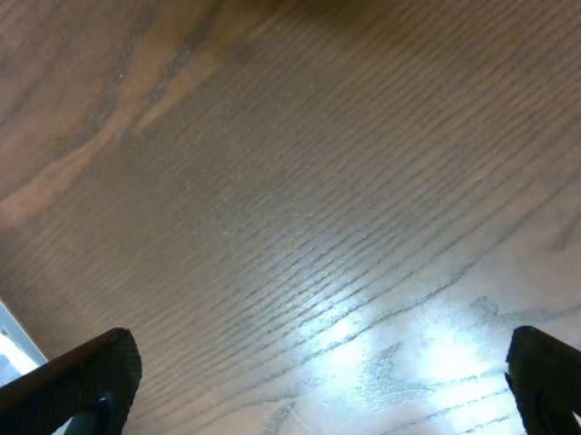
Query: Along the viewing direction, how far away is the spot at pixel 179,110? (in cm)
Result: 20.7 cm.
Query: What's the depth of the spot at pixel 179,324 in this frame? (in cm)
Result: 24.2 cm.
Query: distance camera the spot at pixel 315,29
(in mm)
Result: 187 mm.
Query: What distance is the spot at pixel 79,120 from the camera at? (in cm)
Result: 21.7 cm.
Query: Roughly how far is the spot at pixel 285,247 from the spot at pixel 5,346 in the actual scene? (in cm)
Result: 18.0 cm.
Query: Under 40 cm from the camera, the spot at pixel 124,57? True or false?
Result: True.
